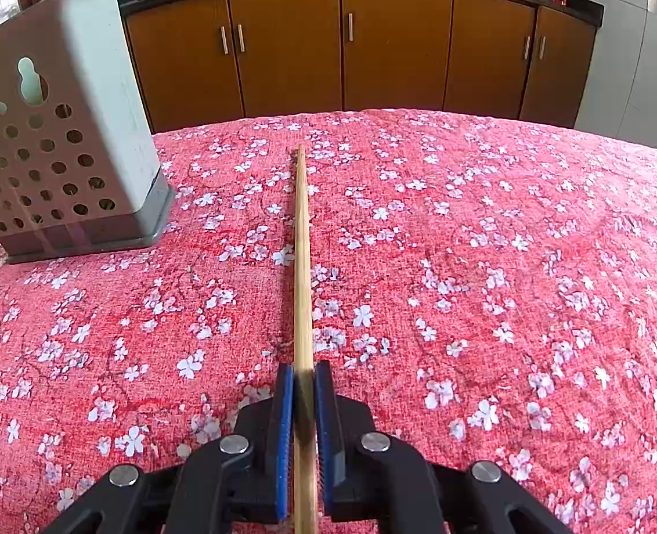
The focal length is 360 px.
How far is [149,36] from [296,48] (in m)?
0.53

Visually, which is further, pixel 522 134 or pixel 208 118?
pixel 208 118

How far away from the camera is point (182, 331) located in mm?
141

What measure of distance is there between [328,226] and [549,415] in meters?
0.14

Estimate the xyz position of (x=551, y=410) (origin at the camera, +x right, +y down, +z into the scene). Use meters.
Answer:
(0.089, 0.054, 0.113)

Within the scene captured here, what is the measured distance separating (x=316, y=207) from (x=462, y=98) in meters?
1.39

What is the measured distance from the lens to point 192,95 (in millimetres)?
1161

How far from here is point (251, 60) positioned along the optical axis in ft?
3.61

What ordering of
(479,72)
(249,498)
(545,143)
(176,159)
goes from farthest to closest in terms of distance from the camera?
(479,72), (545,143), (176,159), (249,498)

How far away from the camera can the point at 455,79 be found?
1218 millimetres

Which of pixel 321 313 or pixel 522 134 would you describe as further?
pixel 522 134

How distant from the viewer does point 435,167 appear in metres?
0.23

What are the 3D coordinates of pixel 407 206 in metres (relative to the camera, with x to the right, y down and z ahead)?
(0.045, -0.034, 0.198)

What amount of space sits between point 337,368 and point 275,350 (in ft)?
0.08

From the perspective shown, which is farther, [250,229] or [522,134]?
[522,134]

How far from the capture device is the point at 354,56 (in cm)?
113.7

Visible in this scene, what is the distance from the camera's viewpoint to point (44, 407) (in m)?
0.11

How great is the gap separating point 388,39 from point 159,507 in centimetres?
137.8

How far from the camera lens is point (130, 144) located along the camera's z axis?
0.15m

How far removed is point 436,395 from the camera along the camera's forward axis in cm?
12.2

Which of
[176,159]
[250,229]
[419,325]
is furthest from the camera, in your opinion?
[176,159]

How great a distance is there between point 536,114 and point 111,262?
1.73 metres

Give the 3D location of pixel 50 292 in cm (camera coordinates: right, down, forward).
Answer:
(-15.2, 1.2, 15.4)
